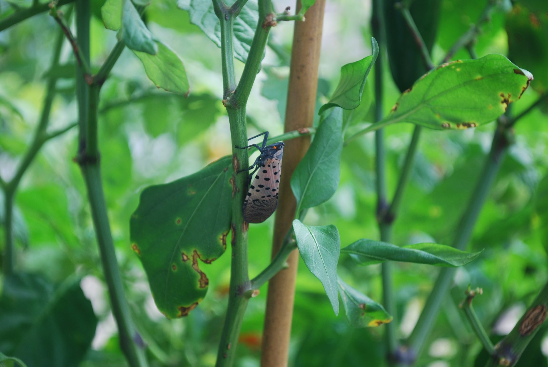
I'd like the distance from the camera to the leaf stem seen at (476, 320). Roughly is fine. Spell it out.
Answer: seven inches
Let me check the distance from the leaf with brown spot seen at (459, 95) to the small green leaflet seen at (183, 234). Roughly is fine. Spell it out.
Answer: three inches
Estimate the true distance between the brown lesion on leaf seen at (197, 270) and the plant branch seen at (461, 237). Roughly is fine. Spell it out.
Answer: five inches
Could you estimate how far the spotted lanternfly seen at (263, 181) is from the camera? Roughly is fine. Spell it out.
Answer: seven inches
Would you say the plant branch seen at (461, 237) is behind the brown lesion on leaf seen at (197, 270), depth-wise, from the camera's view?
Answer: yes
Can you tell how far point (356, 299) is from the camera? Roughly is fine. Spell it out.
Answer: seven inches
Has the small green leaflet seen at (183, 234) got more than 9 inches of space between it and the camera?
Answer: no
